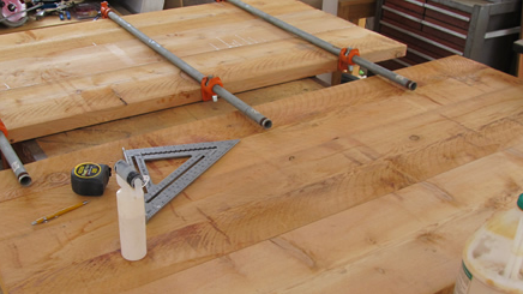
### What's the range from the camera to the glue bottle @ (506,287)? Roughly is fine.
1.4 m.

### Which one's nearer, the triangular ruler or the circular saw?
The triangular ruler.

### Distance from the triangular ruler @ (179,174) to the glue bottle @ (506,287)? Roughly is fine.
0.8 m.

